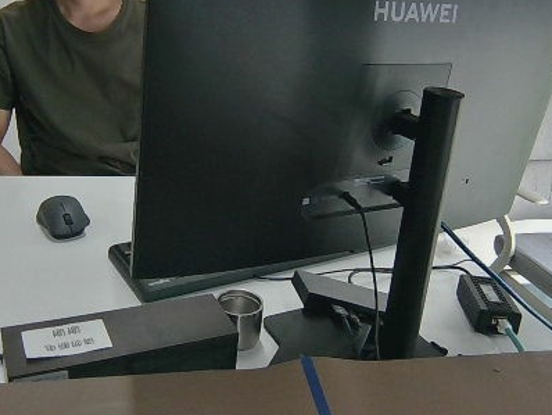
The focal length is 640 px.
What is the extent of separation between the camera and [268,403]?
52.6 cm

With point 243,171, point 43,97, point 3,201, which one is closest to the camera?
point 243,171

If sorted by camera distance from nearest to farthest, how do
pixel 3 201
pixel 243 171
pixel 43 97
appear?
pixel 243 171, pixel 3 201, pixel 43 97

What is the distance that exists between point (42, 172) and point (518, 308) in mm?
1093

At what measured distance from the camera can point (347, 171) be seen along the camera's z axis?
0.667 meters

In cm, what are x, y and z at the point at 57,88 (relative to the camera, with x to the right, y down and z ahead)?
(-48.3, -26.4, 140.4)

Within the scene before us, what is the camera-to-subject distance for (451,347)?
0.803 meters

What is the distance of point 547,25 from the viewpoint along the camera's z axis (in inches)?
28.66

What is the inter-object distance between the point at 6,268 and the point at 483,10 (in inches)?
26.55

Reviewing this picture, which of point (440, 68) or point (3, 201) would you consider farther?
point (3, 201)

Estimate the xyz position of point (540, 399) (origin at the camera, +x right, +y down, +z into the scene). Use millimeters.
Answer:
(230, 167, 569)

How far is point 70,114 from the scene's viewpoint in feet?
4.652

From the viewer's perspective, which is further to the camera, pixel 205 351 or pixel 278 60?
pixel 205 351

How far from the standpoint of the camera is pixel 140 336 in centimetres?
64.9

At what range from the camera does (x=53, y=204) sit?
3.183ft

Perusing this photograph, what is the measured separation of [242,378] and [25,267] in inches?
17.72

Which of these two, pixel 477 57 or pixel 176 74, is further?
pixel 477 57

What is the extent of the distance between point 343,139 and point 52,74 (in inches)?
37.98

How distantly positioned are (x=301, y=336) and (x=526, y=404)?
24.7cm

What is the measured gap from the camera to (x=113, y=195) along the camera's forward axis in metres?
1.108

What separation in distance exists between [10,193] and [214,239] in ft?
1.935

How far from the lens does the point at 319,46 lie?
0.583m

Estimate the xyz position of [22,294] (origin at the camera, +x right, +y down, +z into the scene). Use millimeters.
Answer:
(-320, 110, 808)
